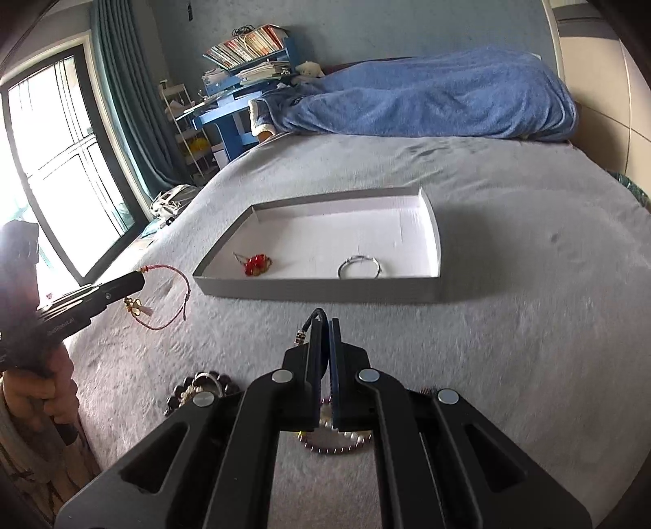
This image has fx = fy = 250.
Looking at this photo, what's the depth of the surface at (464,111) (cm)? Around 65.7cm.
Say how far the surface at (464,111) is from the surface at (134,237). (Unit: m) Straight line: 2.352m.
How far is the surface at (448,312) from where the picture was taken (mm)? It's roughly 214mm from the lens.
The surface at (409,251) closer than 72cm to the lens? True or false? true
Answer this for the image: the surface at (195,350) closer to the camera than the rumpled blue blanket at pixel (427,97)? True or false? true
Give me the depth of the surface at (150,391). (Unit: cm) That's 20.7cm.
